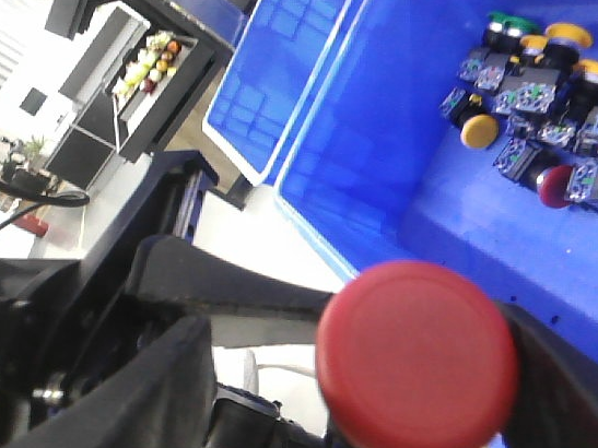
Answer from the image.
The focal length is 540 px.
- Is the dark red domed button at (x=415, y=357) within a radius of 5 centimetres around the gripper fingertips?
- Yes
